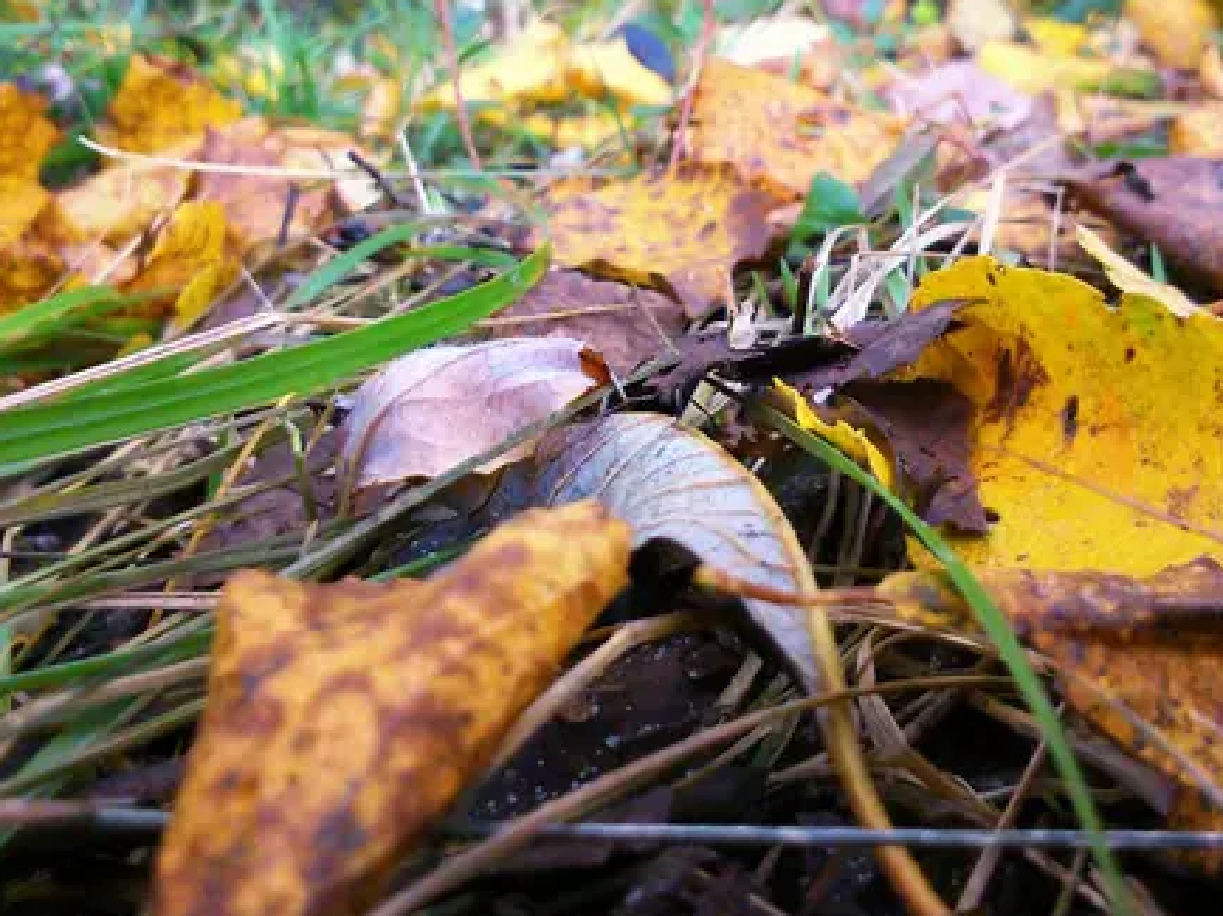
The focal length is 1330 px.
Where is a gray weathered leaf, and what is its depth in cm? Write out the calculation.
Location: (688, 511)
Edge pixels: (573, 426), (815, 655)
Size in pixels = sqrt((815 - 573)^2 + (655 - 426)^2) = 333 px
Real size ≈ 4.3 cm
Distance = focal length * real size / size in pixels = 1330 * 4.3 / 333 = 17.2 cm
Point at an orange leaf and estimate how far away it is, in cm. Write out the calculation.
Location: (663, 229)
Edge pixels: (550, 224), (773, 238)
Size in pixels = sqrt((773 - 550)^2 + (238 - 224)^2) = 223 px
Real size ≈ 4.9 cm
Distance = focal length * real size / size in pixels = 1330 * 4.9 / 223 = 29.2 cm
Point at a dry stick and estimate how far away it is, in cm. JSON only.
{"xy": [697, 63], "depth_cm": 35.7}
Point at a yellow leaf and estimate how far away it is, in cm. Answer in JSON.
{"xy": [1122, 429], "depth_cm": 18.9}
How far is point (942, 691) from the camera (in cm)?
17.9
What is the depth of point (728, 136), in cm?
33.1
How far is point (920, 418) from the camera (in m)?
0.197
